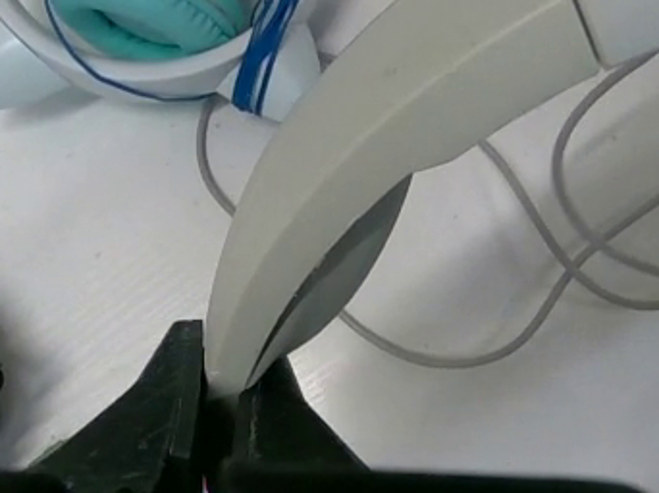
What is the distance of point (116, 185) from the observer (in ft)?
1.226

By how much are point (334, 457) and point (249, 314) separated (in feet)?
0.085

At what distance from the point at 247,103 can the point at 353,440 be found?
0.161m

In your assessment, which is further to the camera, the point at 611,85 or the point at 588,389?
the point at 611,85

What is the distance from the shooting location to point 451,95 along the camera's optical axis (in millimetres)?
87

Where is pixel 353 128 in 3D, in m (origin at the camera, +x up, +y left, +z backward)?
(0.014, -0.003, -0.093)

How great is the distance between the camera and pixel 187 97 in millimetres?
353

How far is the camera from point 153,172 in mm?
374

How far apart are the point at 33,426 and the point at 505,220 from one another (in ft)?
0.801

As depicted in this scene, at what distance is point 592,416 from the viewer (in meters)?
0.340

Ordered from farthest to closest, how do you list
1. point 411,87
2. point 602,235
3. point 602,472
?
1. point 602,235
2. point 602,472
3. point 411,87

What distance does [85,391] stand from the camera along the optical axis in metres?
0.353

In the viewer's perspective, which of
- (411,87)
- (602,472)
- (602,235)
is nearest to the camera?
(411,87)

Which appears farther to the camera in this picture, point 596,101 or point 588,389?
point 596,101

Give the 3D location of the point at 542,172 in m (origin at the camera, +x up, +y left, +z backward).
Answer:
(0.034, -0.099, -0.364)

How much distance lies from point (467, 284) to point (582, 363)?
2.39 inches

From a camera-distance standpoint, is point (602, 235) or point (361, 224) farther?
point (602, 235)

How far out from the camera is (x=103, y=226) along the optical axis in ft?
1.213

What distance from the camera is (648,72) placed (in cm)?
37.2

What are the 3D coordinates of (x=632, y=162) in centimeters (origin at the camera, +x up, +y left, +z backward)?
(3.8, -13.9, -36.3)

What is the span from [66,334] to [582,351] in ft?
0.791

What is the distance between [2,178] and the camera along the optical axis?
37.8cm

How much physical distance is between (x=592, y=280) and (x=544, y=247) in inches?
1.00
